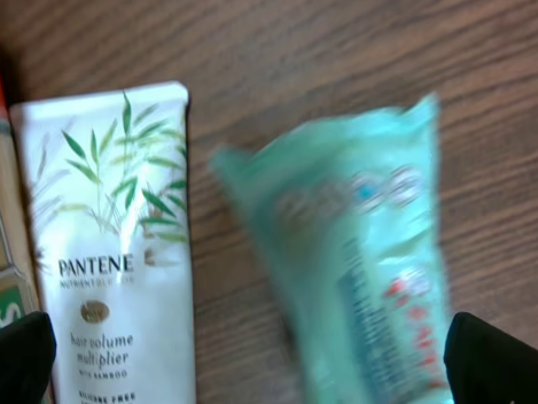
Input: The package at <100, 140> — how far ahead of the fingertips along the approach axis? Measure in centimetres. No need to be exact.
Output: 7 cm
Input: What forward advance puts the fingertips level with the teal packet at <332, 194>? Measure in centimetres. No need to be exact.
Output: 6 cm
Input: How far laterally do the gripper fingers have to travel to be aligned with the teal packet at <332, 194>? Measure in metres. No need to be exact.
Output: right: 0.03 m
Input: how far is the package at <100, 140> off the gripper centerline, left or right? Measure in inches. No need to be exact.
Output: left: 2 in
